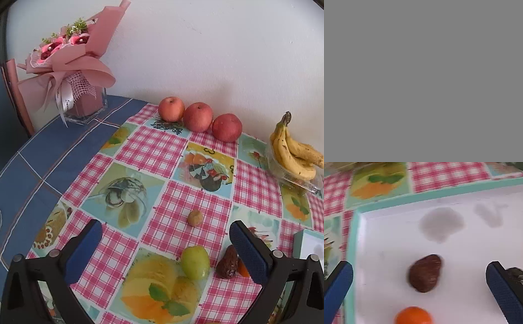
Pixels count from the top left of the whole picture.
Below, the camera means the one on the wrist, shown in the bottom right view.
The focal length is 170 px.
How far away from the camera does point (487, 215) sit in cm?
21.6

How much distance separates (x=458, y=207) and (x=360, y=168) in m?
0.219

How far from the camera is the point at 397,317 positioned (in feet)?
0.529

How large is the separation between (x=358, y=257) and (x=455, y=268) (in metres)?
0.125

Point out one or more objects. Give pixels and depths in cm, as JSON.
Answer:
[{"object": "dark wrinkled fruit", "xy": [425, 276], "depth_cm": 17.2}]

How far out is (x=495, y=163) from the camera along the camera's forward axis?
24.9cm

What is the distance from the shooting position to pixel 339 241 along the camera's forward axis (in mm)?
243

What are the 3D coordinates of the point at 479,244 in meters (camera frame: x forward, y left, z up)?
(0.204, -0.070, -0.003)

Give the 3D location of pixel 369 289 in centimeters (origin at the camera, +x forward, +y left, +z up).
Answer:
(20.3, 6.7, -6.1)

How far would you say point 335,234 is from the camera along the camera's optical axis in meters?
0.249

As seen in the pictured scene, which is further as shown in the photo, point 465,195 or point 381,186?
point 381,186

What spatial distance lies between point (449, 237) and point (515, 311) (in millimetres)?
148

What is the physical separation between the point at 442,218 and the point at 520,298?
6.56 inches

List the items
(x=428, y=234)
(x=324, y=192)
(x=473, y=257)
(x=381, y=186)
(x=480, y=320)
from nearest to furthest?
(x=480, y=320), (x=473, y=257), (x=428, y=234), (x=381, y=186), (x=324, y=192)

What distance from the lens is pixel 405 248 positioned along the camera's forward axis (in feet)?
0.714

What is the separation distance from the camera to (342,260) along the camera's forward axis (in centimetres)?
23.1

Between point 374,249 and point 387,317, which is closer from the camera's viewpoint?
point 387,317

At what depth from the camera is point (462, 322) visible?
0.173m
